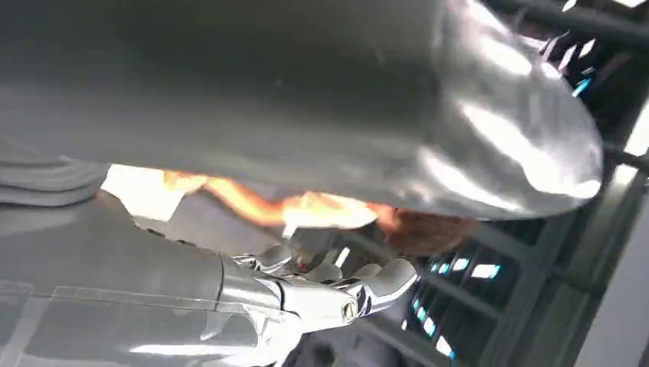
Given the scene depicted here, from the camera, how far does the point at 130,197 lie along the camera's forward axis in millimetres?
580
